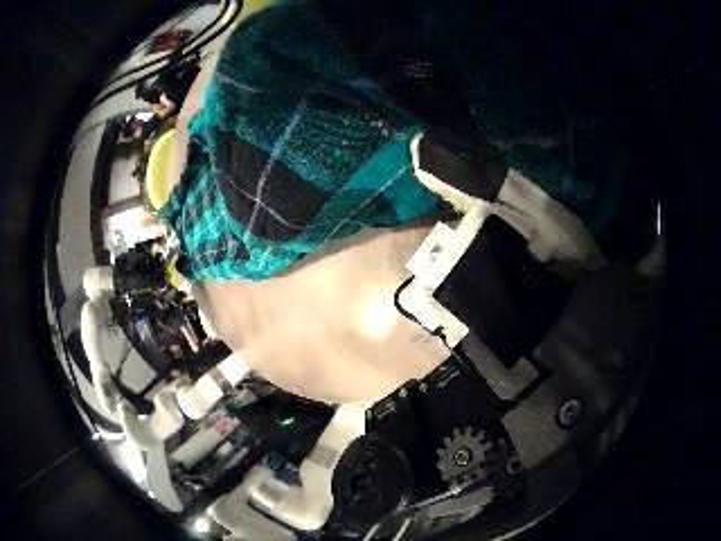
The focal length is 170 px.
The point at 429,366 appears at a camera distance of 15 cm.
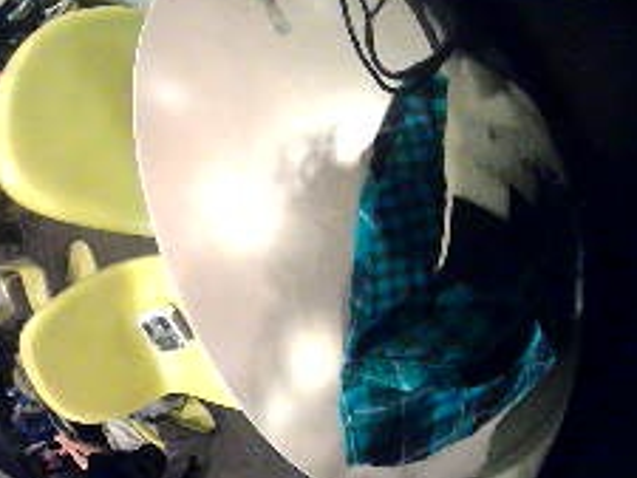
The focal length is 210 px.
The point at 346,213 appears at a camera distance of 13 cm.
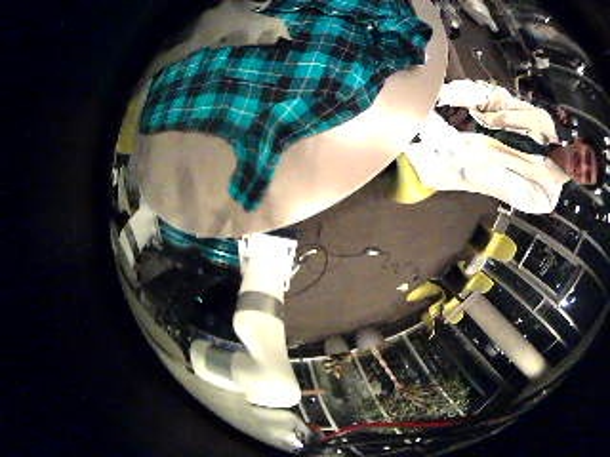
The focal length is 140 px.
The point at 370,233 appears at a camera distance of 129 cm.
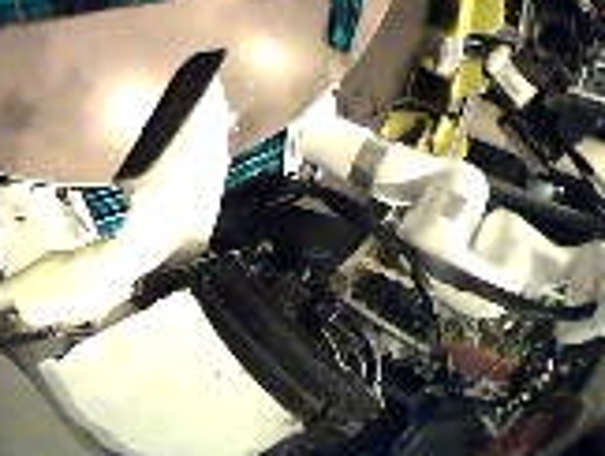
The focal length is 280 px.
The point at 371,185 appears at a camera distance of 45 cm.
